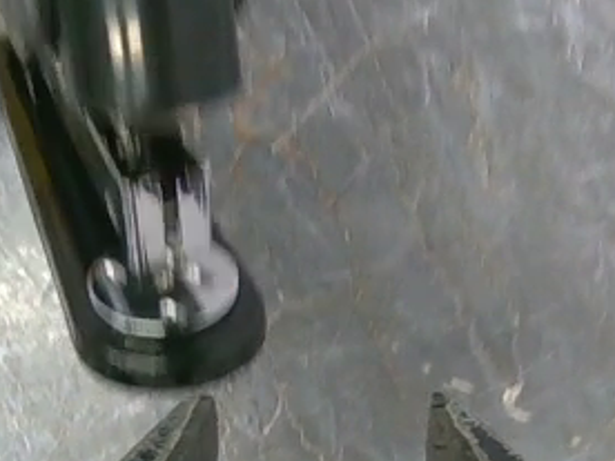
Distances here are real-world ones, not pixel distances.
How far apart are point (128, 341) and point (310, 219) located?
0.154 m

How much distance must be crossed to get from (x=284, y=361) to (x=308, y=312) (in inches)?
0.73

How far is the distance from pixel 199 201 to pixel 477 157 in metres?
0.184

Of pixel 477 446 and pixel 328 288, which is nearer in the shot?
pixel 477 446

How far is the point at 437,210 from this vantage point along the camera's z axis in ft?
1.003

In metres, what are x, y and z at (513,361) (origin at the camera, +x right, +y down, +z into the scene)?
(0.070, 0.045, 0.292)

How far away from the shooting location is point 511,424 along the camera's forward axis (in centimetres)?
28.5

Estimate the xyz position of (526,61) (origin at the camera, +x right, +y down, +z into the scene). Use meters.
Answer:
(0.082, -0.063, 0.330)

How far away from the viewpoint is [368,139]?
0.311 meters

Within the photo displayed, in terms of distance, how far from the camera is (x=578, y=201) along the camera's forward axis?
1.030 ft

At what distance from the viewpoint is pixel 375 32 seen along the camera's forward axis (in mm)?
325

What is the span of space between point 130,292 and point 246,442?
0.440 feet

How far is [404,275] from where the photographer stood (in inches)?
11.67

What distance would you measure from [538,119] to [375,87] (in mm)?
61

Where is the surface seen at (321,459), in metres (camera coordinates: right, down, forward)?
(0.005, 0.073, 0.273)

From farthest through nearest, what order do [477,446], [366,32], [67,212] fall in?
[366,32], [67,212], [477,446]

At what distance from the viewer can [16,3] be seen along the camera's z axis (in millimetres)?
139

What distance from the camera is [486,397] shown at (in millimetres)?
286

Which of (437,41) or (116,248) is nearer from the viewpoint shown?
(116,248)

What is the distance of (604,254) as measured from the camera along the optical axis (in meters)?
0.309

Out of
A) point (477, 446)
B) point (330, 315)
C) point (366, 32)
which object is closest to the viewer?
point (477, 446)

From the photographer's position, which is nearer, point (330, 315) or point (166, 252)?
point (166, 252)
